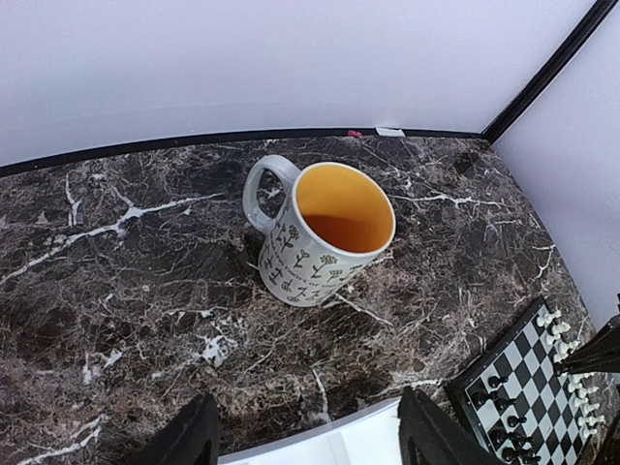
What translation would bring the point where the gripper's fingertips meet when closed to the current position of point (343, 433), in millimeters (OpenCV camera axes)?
(36, 131, 177)

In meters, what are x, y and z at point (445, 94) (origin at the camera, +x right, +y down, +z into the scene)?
(0.269, -0.261, 0.547)

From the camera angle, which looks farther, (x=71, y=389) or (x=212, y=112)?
(x=212, y=112)

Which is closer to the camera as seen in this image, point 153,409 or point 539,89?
point 153,409

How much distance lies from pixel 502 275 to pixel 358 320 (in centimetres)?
28.5

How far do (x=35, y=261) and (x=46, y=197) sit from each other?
77 millimetres

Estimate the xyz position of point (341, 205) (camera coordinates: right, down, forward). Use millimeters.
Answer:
(36, -25, 302)

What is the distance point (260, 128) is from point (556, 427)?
625 millimetres

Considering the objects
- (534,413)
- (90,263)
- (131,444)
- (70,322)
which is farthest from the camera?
(534,413)

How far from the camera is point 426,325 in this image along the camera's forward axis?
0.366m

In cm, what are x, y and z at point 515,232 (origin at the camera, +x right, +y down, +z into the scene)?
(40.2, -0.3, 53.7)

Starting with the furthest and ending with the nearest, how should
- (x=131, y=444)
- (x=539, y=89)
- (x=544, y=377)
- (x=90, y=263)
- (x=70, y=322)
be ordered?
(x=539, y=89), (x=544, y=377), (x=90, y=263), (x=70, y=322), (x=131, y=444)

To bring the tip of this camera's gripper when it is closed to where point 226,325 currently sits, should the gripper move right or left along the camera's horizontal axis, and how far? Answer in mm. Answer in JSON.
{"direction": "left", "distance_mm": 72}

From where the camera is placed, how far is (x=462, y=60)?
47.4 cm

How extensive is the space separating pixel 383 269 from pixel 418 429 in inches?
12.83

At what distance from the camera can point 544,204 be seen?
654 mm

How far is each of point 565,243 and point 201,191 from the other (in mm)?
783

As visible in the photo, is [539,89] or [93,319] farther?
[539,89]

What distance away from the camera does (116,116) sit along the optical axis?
13.24 inches

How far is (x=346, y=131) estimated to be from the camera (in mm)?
518

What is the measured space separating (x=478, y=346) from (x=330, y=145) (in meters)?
0.345

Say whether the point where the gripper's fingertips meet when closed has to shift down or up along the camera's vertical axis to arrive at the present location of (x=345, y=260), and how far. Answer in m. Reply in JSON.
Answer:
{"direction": "up", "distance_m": 0.035}

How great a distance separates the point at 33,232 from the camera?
0.868 feet

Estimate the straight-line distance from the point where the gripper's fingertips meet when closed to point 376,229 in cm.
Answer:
20.1

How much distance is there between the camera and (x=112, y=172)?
0.330 metres

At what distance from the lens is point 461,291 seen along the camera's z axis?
0.412 metres

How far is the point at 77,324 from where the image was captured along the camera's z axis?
244 millimetres
